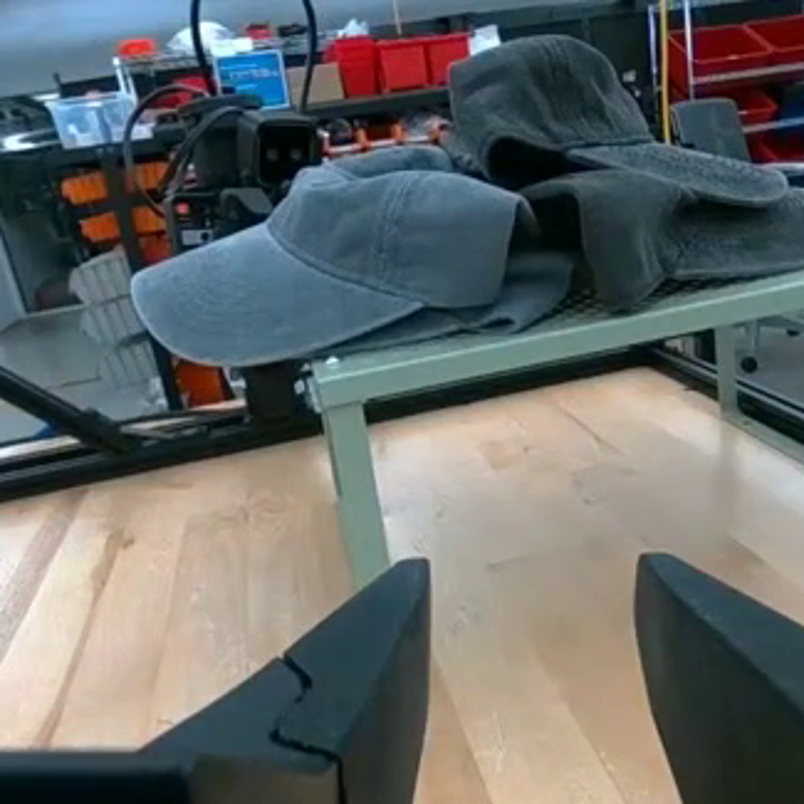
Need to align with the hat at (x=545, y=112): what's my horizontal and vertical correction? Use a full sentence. Centering the claw on the hat at (x=545, y=112) means moving it 3.3cm to the right and 7.4cm up.
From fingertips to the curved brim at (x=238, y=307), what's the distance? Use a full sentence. The gap from the gripper tips to the curved brim at (x=238, y=307) is around 31.0cm.
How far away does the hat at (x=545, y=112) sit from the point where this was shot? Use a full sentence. The hat at (x=545, y=112) has a depth from the camera of 38.1cm.
